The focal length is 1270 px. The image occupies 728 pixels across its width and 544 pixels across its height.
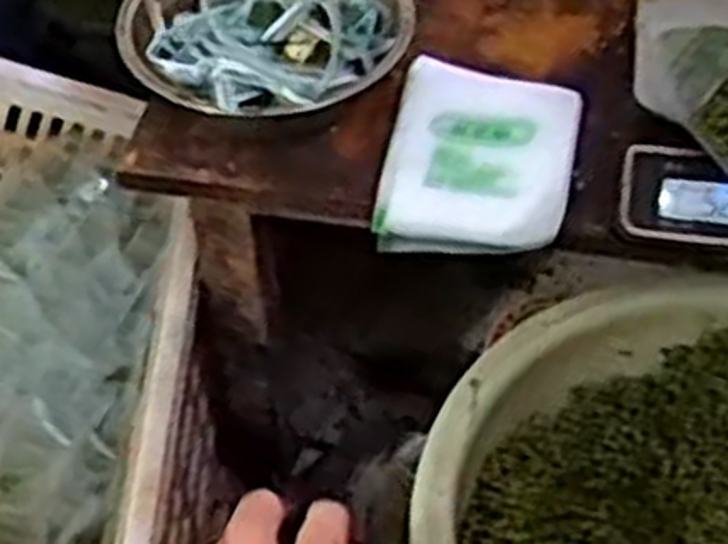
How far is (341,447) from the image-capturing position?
1.20 metres

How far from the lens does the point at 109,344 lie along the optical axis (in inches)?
35.76

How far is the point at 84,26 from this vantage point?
1054 millimetres

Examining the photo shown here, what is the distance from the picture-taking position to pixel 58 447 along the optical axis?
0.83 meters

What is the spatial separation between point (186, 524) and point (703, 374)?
41.3cm

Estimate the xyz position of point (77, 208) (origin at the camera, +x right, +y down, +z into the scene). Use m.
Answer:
(-0.226, -0.050, 0.995)

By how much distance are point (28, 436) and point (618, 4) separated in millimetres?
515

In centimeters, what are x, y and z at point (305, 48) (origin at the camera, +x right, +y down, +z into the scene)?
(-3.8, -14.5, 81.8)

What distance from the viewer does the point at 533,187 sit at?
773 millimetres

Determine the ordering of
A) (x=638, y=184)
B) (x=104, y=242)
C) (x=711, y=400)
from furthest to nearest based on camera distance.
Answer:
(x=104, y=242) > (x=711, y=400) > (x=638, y=184)

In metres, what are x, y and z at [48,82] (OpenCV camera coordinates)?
(-0.247, -0.148, 0.985)

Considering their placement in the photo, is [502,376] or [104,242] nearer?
[502,376]

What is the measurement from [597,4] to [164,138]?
345mm

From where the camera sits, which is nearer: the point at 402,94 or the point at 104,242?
the point at 402,94

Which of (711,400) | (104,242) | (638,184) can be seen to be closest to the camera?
(638,184)

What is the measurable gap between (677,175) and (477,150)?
124 mm

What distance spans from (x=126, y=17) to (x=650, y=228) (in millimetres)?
357

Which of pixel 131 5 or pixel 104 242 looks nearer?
pixel 131 5

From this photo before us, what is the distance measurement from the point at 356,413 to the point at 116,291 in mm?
336

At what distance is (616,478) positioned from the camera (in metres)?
0.83

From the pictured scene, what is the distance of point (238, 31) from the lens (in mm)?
822

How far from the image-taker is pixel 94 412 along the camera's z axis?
2.850 ft

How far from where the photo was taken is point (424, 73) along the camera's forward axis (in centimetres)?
83.9
